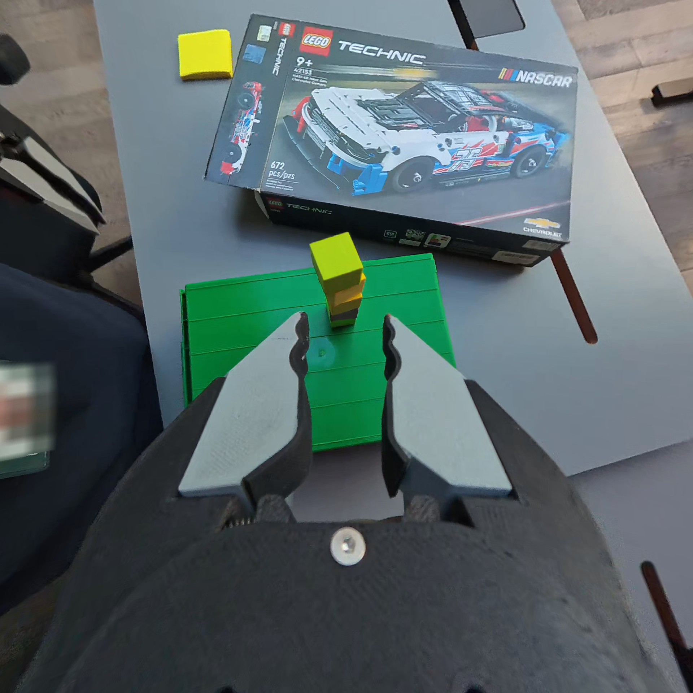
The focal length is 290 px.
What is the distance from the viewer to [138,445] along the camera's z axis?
1.105 feet

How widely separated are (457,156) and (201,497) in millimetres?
450

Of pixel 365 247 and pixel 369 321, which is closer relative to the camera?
pixel 369 321

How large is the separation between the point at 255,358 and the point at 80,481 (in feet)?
0.953

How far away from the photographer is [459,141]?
37.7cm

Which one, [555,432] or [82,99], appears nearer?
[555,432]

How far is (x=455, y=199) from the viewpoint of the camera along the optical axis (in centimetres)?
36.0

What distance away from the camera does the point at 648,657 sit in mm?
42

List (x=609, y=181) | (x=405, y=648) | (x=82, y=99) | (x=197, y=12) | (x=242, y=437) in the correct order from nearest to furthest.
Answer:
(x=405, y=648)
(x=242, y=437)
(x=609, y=181)
(x=197, y=12)
(x=82, y=99)

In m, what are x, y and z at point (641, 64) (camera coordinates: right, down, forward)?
(1.417, -1.353, 1.395)

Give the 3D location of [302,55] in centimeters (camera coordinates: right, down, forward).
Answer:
(-5.8, -38.8, 38.7)

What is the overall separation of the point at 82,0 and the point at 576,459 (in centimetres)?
263.9

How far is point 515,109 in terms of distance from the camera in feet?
1.259

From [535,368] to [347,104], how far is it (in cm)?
43.2

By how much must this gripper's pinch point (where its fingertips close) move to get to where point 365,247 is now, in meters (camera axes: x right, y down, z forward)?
(0.027, -0.130, 0.270)

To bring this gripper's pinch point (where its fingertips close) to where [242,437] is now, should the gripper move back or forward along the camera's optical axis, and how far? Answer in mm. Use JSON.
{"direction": "back", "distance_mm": 79}

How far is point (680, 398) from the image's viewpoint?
39.4 centimetres

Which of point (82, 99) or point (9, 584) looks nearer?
point (9, 584)

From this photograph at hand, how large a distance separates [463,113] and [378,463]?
47.1cm

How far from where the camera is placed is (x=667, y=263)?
429 mm

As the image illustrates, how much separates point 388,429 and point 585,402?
447mm

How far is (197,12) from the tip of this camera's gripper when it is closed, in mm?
680

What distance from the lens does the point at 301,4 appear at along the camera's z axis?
1.608 feet

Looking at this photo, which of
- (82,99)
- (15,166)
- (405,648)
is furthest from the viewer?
(82,99)

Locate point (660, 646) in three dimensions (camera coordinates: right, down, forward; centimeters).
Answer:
(43.0, 41.0, 39.8)

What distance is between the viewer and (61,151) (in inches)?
50.62

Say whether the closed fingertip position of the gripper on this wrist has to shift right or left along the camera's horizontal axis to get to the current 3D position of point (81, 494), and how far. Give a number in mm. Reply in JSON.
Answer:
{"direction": "left", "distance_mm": 243}
